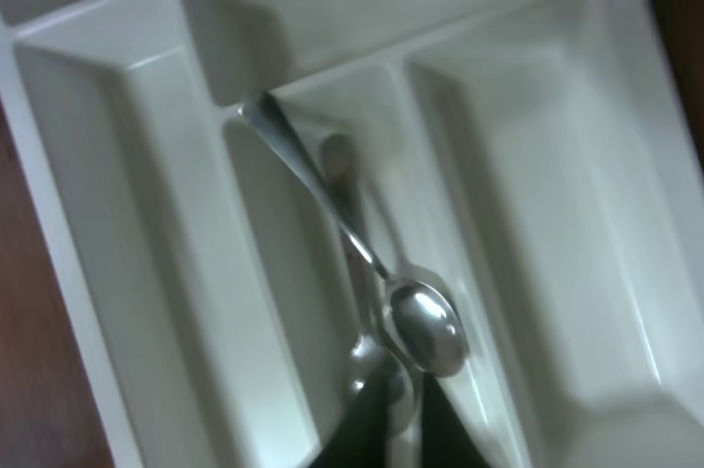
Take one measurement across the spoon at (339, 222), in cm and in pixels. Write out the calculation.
Real size ≈ 19.1 cm
Endpoints: (242, 106), (461, 368)
Apparent size = √((461 - 242)² + (368 - 106)²) = 341 px
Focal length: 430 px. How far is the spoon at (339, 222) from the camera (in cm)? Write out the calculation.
Depth = focal length · real size / apparent size = 430 · 19.1 / 341 = 24.1 cm
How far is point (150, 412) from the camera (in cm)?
24.8
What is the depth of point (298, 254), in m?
0.263
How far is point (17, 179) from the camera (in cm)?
29.2
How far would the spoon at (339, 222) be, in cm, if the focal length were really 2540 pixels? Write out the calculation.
Depth = focal length · real size / apparent size = 2540 · 19.1 / 341 = 142.3 cm
